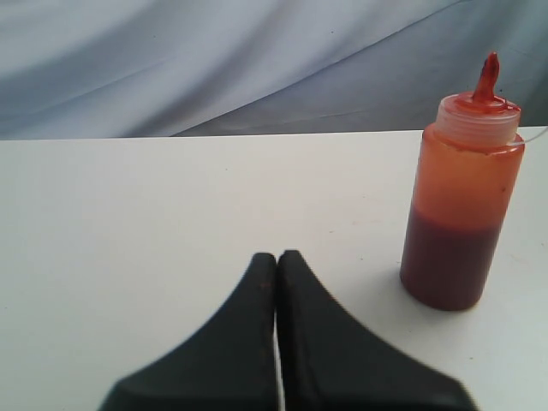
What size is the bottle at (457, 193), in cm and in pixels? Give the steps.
Actual span ≈ 20.4 cm
Edges: (425, 304), (497, 60)
Span in the image = √((497 - 425)² + (304 - 60)²) = 254 px
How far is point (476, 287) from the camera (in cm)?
35.2
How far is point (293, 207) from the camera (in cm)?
50.8
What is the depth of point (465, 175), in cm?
30.1
